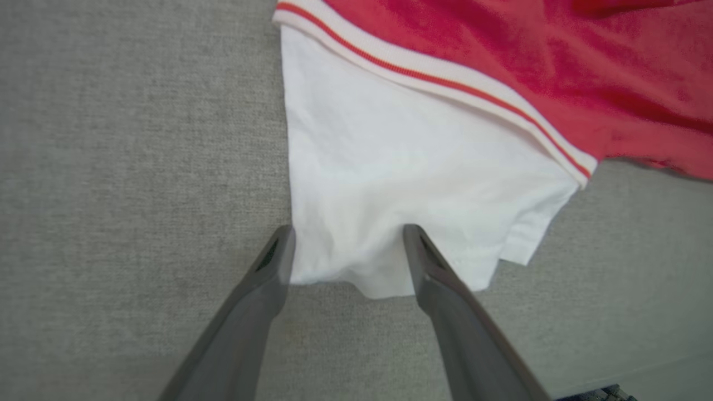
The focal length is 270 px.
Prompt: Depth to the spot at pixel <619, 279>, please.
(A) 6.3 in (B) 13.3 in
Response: A

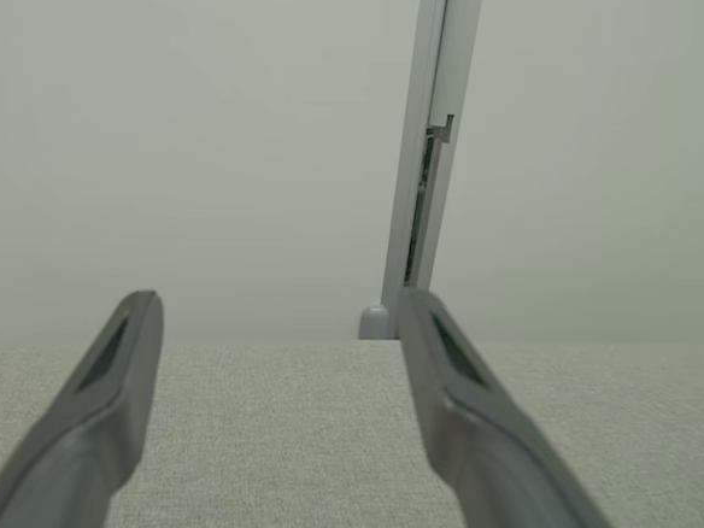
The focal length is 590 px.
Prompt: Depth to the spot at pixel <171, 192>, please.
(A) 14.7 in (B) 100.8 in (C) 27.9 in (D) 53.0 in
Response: C

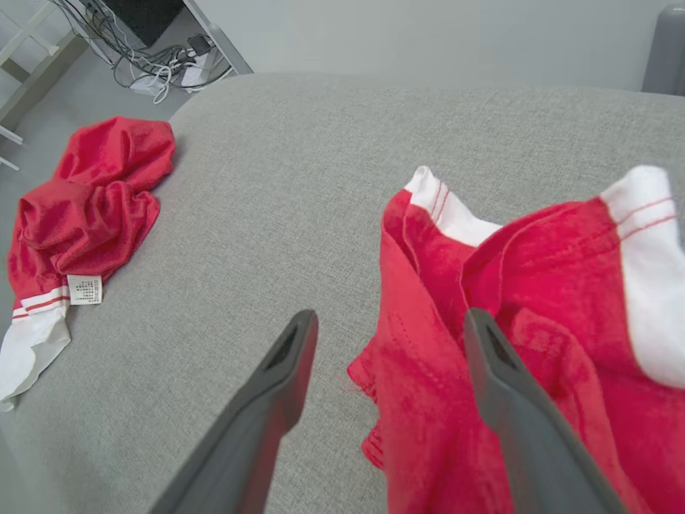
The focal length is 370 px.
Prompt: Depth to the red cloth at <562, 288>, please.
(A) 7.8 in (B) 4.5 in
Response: B

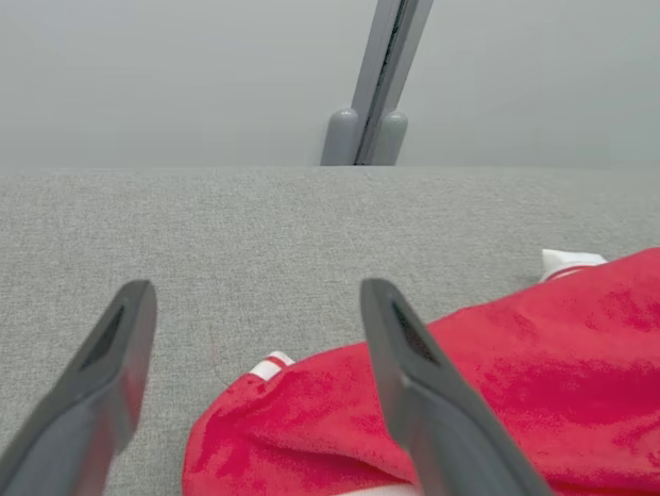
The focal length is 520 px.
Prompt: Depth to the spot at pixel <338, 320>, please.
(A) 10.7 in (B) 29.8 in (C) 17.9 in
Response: A

